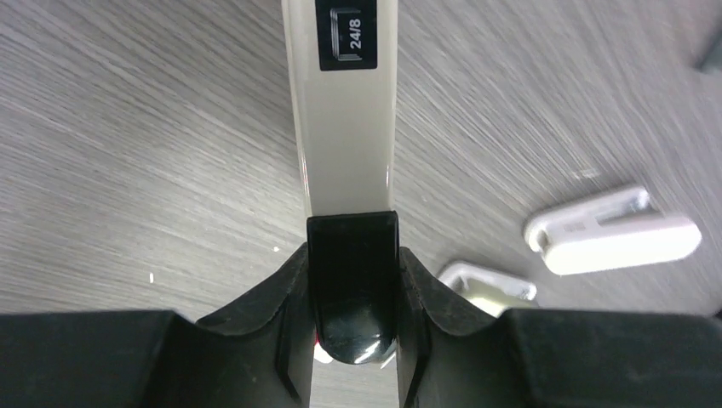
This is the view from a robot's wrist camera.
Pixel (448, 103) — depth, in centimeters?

The camera is 19.4 cm from pixel (448, 103).

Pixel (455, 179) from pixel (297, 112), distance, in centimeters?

It comes to 15.0 cm.

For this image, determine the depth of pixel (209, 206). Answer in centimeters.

About 18.9 cm.

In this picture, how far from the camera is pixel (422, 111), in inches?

Pixel (422, 111) sits about 7.6 in away.

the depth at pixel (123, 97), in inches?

5.9 in or so.

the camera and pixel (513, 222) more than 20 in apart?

No.

